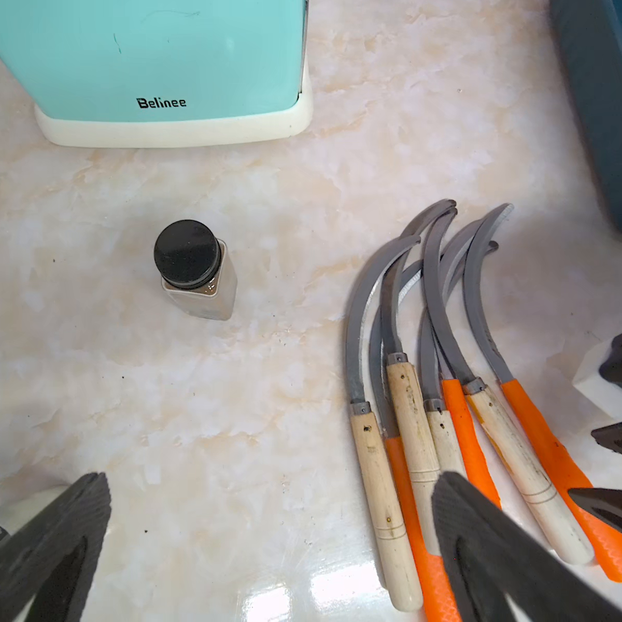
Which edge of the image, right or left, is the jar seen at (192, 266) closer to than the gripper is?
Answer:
left
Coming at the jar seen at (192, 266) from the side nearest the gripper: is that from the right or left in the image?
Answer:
right
